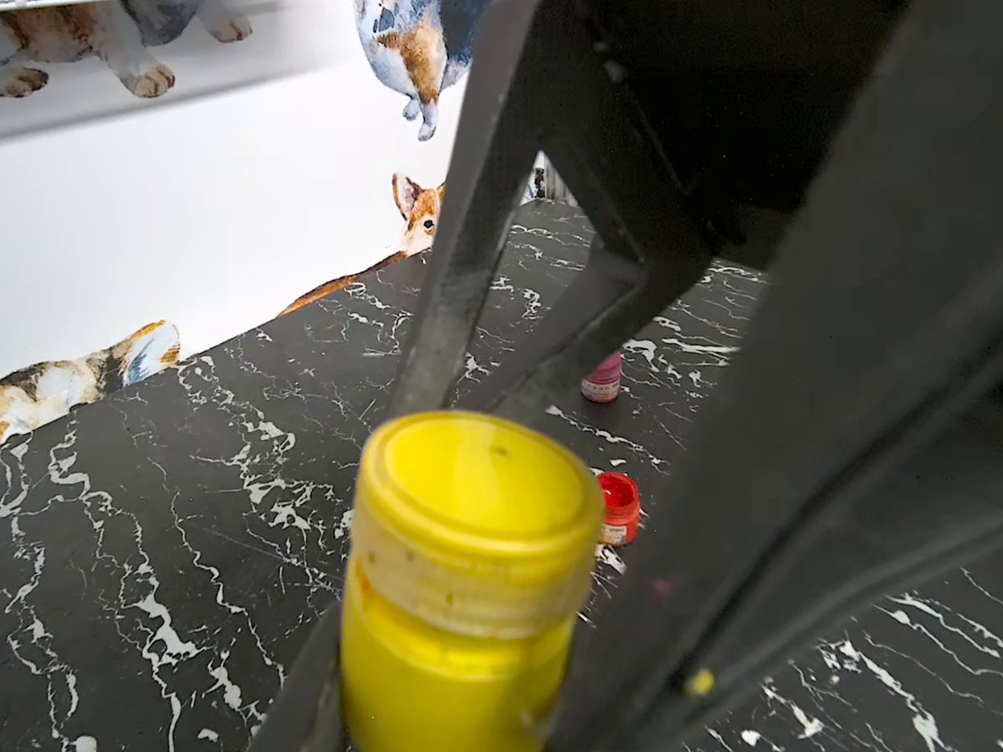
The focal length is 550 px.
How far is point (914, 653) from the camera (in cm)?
29.2
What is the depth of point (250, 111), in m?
0.614
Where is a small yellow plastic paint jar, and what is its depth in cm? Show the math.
Location: (479, 507)
Edges: (345, 581), (573, 626)
Size in pixels = √((573 − 345)² + (626 − 581)²) = 232 px
True size ≈ 3.0 cm
Depth = focal length × true size ÷ size in pixels = 550 × 3.0 ÷ 232 = 7.1 cm
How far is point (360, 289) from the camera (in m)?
0.695
